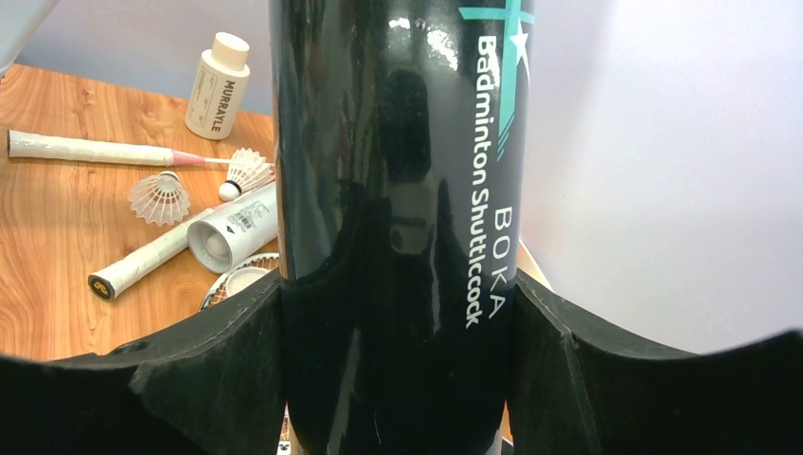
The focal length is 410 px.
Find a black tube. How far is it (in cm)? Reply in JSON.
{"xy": [402, 73], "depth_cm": 7.8}
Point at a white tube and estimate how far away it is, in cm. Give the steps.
Location: (235, 229)
Endpoints: (226, 205), (252, 252)
Span in pixels = sqrt((252 - 226)^2 + (252 - 205)^2) = 54 px
Actual span: about 6.3 cm
Depth = focal length * actual span / span in pixels = 410 * 6.3 / 54 = 47.8 cm
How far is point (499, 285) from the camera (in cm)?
9.9
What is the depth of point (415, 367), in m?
0.093
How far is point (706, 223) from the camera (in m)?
0.560
